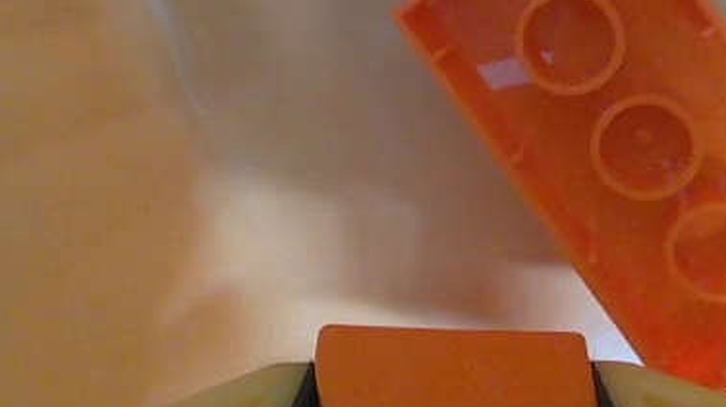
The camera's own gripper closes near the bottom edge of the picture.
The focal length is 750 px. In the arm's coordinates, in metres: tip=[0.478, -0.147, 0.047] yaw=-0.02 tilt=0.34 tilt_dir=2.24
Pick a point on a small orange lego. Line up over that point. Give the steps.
Small orange lego: at (574, 37)
Spot straight below the gripper: (451, 399)
Offset right in the picture ≈ 0.014 m
Offset up in the picture ≈ 0.044 m
Picture right, in the arm's axes = (cos(yaw), sin(yaw)) = (cos(-0.02), sin(-0.02)) = (1.000, -0.020)
Picture up, in the arm's axes = (-sin(yaw), cos(yaw)) = (0.020, 1.000)
Move = offset right · picture right + offset up · picture up = 0.014 · (1.000, -0.020) + 0.044 · (0.020, 1.000) = (0.015, 0.044) m
Target = tip + move = (0.478, -0.147) + (0.015, 0.044) = (0.493, -0.103) m
Distance to move = √(0.015² + 0.044²) = 0.046 m
Lined up before the move (within 0.02 m)? 0.046 ≥ 0.02, so no
